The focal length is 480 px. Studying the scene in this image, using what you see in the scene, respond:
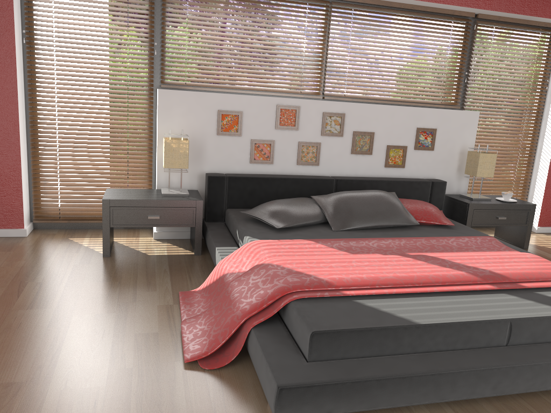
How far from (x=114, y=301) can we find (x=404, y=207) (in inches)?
87.4

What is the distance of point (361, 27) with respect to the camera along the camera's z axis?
4254 millimetres

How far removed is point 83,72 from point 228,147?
4.18 ft

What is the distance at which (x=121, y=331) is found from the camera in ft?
7.79

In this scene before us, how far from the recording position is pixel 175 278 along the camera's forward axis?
3.10 metres

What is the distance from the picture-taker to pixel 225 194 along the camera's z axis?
3.80 m

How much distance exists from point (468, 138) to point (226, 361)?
11.1ft

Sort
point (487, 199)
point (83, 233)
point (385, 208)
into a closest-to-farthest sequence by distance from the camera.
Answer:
point (385, 208) < point (83, 233) < point (487, 199)

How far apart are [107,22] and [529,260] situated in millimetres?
3424

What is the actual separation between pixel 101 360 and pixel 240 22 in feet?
9.63

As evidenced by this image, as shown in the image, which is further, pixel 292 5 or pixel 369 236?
pixel 292 5

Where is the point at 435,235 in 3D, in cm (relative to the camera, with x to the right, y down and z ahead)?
(114, 21, 340)

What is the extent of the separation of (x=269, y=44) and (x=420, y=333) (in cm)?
291

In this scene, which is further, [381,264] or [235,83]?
[235,83]

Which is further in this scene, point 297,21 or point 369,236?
point 297,21

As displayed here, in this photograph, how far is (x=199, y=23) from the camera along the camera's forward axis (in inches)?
153

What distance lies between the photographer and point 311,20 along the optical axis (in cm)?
418

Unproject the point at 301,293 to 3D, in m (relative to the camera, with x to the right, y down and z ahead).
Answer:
(0.12, 0.39, 2.16)

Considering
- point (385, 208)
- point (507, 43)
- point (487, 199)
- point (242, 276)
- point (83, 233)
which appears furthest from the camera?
point (507, 43)

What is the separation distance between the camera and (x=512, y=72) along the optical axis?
4.73 meters

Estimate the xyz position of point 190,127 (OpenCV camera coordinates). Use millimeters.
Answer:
(-678, -630, 3791)

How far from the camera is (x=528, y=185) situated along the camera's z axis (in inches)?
202

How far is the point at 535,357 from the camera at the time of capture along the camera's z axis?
2.01m
